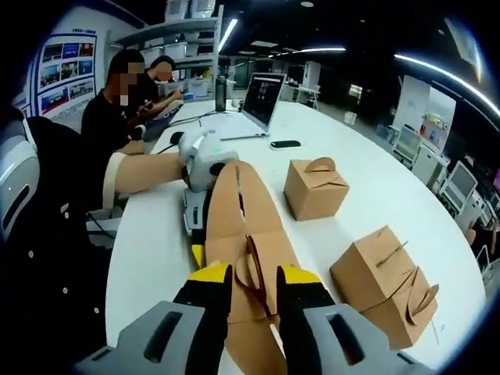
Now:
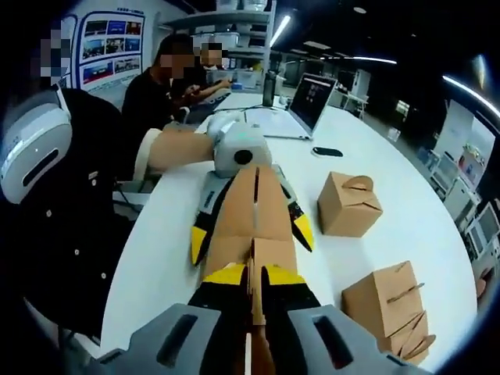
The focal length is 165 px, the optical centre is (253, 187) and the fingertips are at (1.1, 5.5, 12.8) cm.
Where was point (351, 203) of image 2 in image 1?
[317, 185]
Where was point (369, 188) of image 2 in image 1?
[332, 168]
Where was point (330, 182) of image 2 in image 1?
[292, 170]
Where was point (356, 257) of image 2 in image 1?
[334, 234]
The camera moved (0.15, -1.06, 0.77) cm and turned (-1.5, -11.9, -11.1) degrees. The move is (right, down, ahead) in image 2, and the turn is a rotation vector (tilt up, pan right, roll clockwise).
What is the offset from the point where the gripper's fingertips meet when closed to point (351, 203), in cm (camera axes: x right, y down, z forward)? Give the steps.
In image 1: (317, 185)
Lens distortion: too large to triangulate
Estimated depth ≈ 23.2 cm
Right of the camera ≈ 15.8 cm
Down from the camera ≈ 2.5 cm
Offset = (right, down, depth) - fingertips = (15.8, 2.5, 23.2) - (1.1, 5.5, 12.8) = (14.7, -3.0, 10.4) cm
Between the fingers? no
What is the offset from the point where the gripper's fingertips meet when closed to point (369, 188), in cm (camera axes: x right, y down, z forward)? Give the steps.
In image 1: (332, 168)
Lens distortion: too large to triangulate
Estimated depth ≈ 25.2 cm
Right of the camera ≈ 21.5 cm
Down from the camera ≈ 0.1 cm
Offset = (right, down, depth) - fingertips = (21.5, 0.1, 25.2) - (1.1, 5.5, 12.8) = (20.4, -5.4, 12.4) cm
Between the fingers? no
